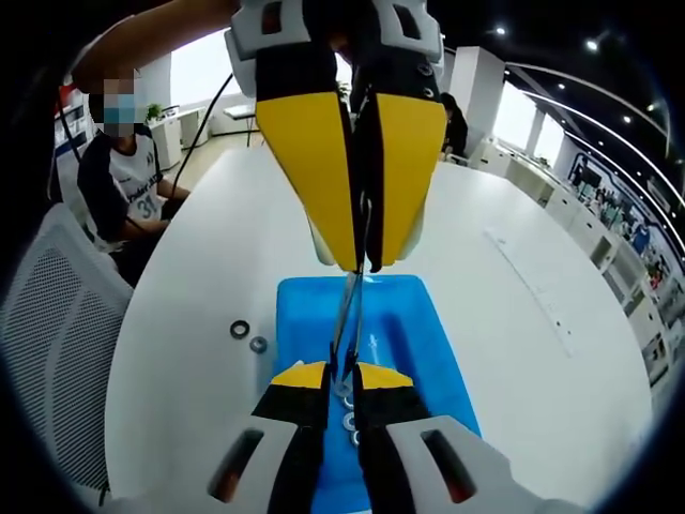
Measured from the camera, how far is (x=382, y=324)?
0.212 m

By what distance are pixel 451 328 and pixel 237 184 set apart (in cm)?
43.6

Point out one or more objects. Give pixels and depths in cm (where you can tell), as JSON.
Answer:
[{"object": "blue container", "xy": [429, 321], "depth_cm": 16.9}, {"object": "dark ring", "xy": [240, 328]}, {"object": "tweezers", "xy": [345, 308]}, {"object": "paler ring", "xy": [258, 346]}]

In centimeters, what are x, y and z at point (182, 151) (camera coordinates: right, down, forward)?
(-284.5, -191.3, 283.7)

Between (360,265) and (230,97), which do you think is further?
(230,97)

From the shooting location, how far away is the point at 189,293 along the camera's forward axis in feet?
0.670

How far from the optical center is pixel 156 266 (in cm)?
22.0

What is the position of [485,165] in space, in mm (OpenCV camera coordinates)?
(2077, -1434, 2704)

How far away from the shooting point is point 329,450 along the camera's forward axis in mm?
122

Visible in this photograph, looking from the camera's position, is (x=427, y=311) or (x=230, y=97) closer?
(x=427, y=311)

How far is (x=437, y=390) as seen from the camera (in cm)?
14.4

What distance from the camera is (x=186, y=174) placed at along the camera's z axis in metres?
2.179

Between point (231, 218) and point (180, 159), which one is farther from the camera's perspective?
point (180, 159)

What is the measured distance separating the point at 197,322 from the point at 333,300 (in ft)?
0.453

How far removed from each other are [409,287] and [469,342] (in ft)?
0.330

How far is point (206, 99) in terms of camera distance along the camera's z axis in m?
2.827

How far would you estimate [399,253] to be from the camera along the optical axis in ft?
0.200

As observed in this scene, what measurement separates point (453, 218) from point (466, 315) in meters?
0.232
